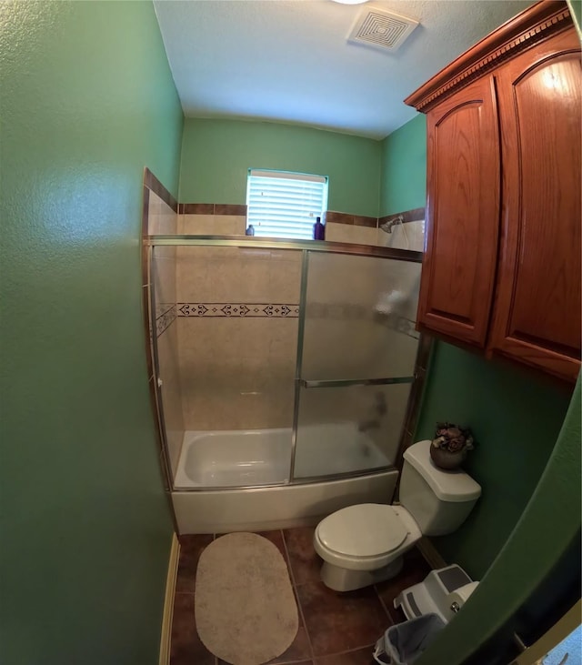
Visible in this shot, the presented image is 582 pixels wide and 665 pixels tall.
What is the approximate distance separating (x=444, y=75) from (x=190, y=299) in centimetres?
180

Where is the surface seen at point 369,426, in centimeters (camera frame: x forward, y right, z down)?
(192, 53, 63)

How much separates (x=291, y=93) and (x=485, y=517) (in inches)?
98.3

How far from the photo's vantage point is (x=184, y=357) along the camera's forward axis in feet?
7.04

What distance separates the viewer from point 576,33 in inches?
28.0

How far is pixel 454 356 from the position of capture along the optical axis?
1591mm

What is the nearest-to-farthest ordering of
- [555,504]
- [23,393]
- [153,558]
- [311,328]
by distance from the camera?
[555,504] < [23,393] < [153,558] < [311,328]

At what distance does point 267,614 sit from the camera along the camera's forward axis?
1367mm

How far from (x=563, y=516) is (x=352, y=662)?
1.41 m

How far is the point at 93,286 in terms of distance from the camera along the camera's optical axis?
0.81 metres

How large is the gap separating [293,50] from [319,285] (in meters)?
1.13

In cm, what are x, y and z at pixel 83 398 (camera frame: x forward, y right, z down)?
(74, -54, 17)

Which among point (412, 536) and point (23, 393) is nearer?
point (23, 393)

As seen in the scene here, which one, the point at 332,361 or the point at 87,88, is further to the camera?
the point at 332,361

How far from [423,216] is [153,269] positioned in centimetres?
164

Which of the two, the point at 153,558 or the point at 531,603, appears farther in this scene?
the point at 153,558

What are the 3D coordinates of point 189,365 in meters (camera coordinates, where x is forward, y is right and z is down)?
(2.17, -0.77, 0.25)

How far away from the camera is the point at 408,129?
1.94m

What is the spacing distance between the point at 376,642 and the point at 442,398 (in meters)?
1.19

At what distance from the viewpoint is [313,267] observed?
1.59 meters

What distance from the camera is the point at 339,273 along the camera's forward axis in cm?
165

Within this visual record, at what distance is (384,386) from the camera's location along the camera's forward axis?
183 centimetres

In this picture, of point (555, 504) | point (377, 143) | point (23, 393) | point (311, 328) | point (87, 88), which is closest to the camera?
point (555, 504)
